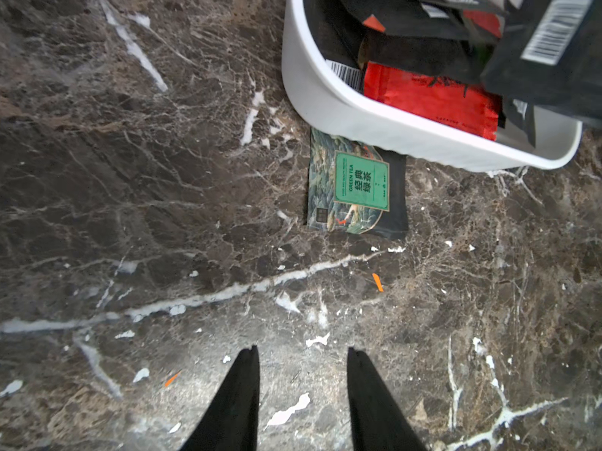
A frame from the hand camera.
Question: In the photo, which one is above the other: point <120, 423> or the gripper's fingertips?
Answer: the gripper's fingertips

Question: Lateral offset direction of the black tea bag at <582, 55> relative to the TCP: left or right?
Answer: right

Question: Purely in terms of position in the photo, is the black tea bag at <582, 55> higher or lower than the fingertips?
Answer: higher

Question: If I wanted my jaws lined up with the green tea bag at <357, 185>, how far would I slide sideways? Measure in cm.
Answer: right by 3.6 centimeters

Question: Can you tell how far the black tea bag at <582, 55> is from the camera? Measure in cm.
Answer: around 12.3 centimeters

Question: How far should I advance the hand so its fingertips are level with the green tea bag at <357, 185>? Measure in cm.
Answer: around 12.0 centimeters

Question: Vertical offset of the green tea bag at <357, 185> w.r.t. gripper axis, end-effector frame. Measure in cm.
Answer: up by 2.1 centimeters

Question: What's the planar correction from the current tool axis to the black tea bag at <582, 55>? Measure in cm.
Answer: right by 13.2 centimeters, up by 9.8 centimeters

